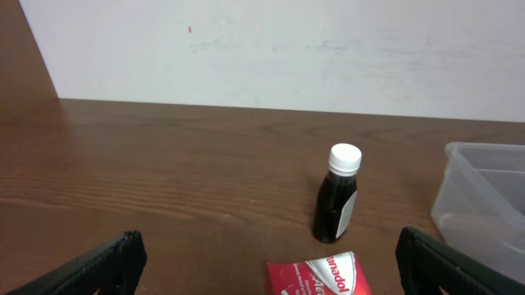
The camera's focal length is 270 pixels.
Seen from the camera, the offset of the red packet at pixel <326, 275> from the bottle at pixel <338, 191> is 20 mm left, 67 mm down and 39 mm back.
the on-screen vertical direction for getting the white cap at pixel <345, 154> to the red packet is down
